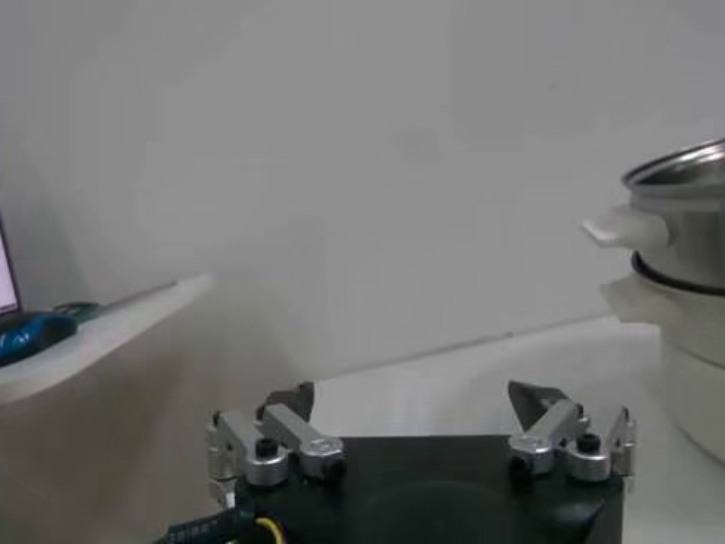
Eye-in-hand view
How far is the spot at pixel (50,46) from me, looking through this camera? Roughly 70.8 centimetres
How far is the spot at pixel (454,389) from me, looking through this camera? Roughly 59.9 centimetres
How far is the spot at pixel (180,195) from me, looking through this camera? Roughly 73.1 centimetres
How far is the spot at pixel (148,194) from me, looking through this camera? Roughly 73.9 centimetres
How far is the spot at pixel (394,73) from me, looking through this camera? Roughly 64.0 centimetres
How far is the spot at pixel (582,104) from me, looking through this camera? Roughly 61.1 centimetres
